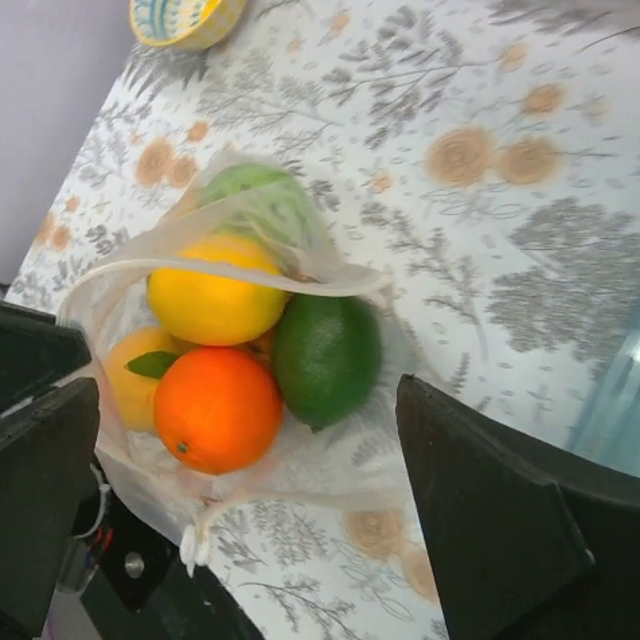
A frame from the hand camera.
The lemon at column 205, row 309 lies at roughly 290mm from the camera.
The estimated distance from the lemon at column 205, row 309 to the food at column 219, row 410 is 55mm.
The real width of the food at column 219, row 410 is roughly 73mm.
